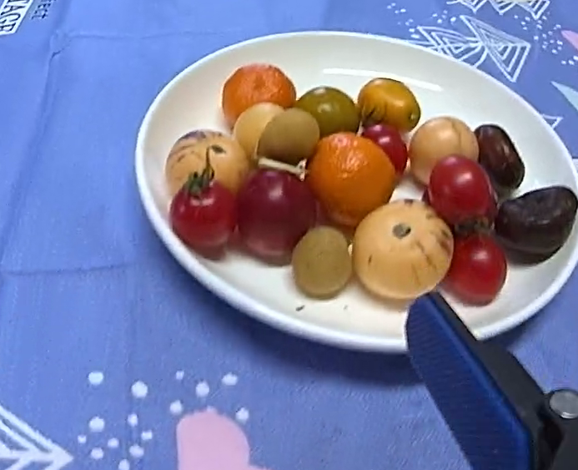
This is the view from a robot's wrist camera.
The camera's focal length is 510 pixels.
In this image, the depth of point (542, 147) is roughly 29.7 cm.
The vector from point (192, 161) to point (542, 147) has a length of 21.9 cm.
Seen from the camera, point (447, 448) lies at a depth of 19.9 cm.
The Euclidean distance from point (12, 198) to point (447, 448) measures 26.1 cm.
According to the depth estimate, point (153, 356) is 21.5 cm from the camera.
